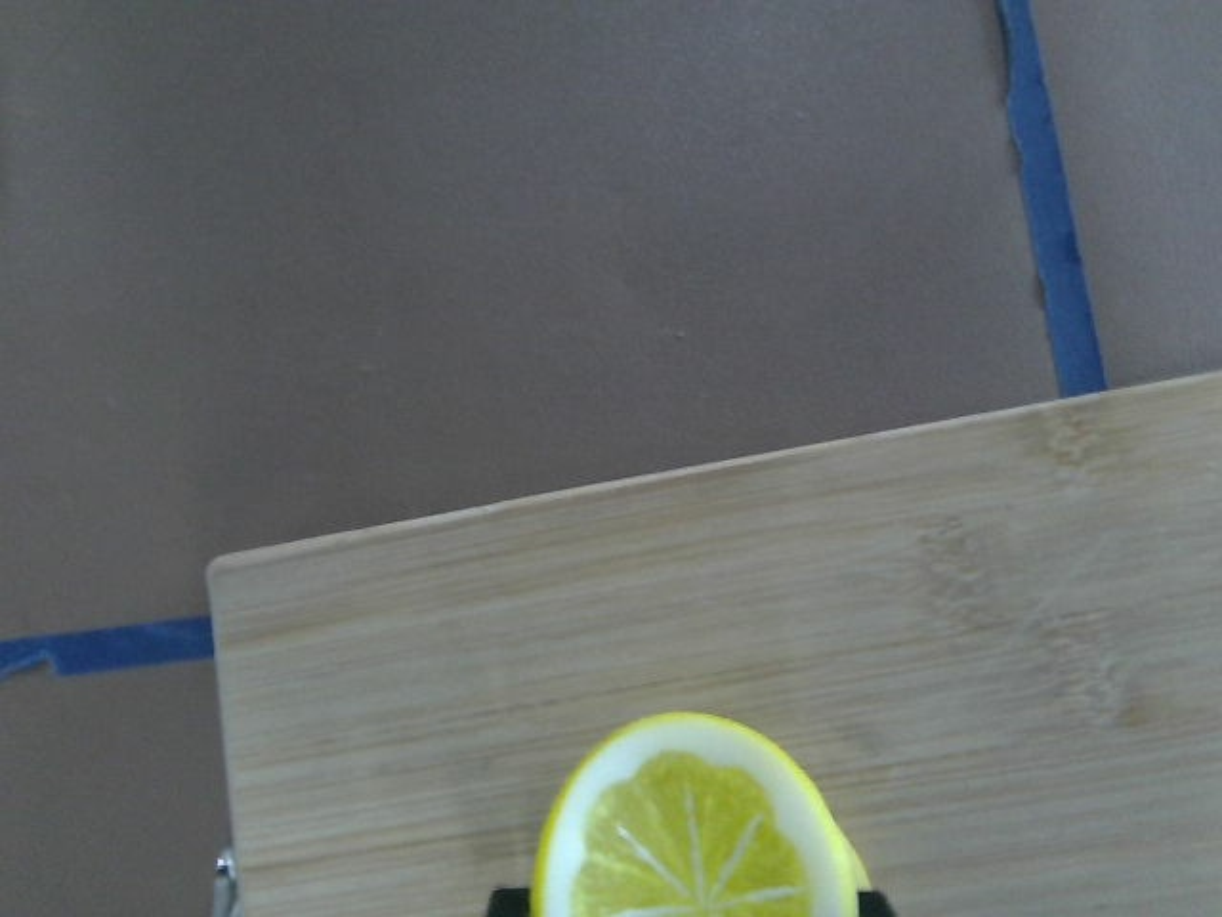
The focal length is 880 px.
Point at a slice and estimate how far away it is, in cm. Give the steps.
Position in the image: (690, 816)
Opposite edges: (550, 814), (829, 814)
Span in pixels = 829 - 550 = 279 px
Physical span ≈ 4.1 cm
Distance = focal length × physical span / span in pixels = 880 × 4.1 / 279 = 12.9 cm
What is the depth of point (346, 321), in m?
0.217
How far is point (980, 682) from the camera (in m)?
0.179
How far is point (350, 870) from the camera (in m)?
0.185
